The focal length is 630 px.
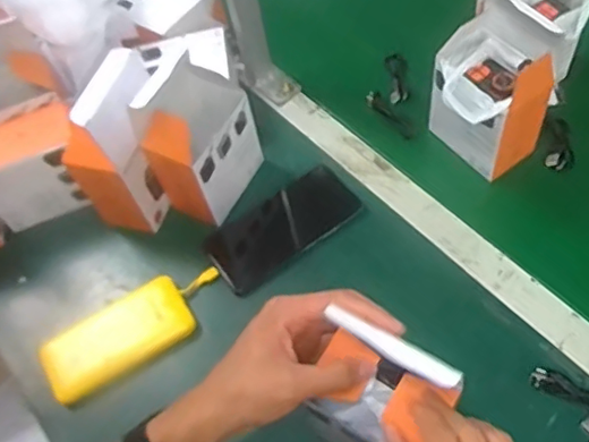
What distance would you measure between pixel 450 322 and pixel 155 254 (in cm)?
30.2

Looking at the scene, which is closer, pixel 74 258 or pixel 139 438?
pixel 139 438

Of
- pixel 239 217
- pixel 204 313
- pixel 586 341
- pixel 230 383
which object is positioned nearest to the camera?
pixel 230 383

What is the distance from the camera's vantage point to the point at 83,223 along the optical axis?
2.224ft

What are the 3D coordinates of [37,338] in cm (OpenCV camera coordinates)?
(-24.2, 11.1, 59.3)

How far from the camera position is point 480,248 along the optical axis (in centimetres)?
60.7

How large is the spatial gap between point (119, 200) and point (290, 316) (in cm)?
26.2

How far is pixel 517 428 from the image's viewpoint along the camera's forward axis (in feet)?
1.710

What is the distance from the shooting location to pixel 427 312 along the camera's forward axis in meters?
0.593

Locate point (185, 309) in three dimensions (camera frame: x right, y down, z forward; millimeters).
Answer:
(-104, 85, 599)

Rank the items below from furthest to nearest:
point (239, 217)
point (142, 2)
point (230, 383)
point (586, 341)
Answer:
1. point (142, 2)
2. point (239, 217)
3. point (586, 341)
4. point (230, 383)

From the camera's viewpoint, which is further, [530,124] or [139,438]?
[530,124]

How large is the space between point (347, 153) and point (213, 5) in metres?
0.253

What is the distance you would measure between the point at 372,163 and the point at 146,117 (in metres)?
0.244

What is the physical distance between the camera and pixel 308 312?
0.435m

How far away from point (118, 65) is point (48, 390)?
297 millimetres

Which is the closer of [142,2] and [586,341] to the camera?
[586,341]

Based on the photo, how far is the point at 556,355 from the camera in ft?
1.793

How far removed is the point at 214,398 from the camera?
433mm

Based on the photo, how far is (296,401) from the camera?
421mm

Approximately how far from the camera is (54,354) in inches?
22.78

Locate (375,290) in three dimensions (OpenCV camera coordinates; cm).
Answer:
(7.9, 6.8, 61.2)

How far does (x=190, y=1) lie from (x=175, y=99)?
0.675ft
